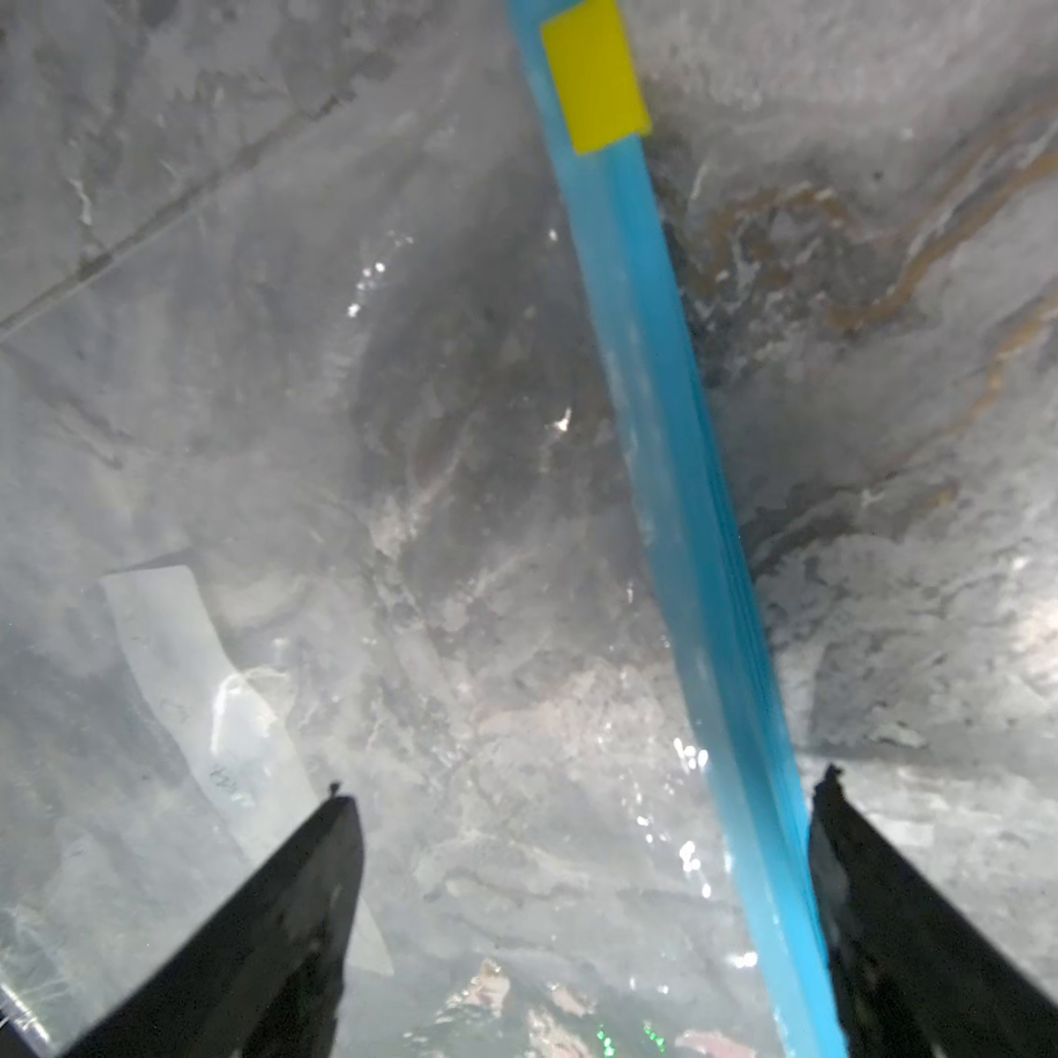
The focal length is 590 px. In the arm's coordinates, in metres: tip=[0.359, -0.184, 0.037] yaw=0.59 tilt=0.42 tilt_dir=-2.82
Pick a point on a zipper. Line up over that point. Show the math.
Zipper: pixel (671, 459)
Where the gripper would land: (637, 719)
Error right in the image ≈ 0.005 m
Error up in the image ≈ 0.053 m
Image right, in the arm's axes = (cos(yaw), sin(yaw)) = (cos(0.59), sin(0.59)) = (0.831, 0.556)
Image up, in the arm's axes = (-sin(yaw), cos(yaw)) = (-0.556, 0.831)
Move = error right * image right + error up * image up = 0.005 * (0.831, 0.556) + 0.053 * (-0.556, 0.831) = (-0.025, 0.047) m
Goal = tip + move = (0.359, -0.184) + (-0.025, 0.047) = (0.334, -0.137) m
Distance to move = sqrt((-0.025)^2 + 0.047^2) = 0.053 m
Already lined up (within 0.02 m)? 0.053 >= 0.02, so no
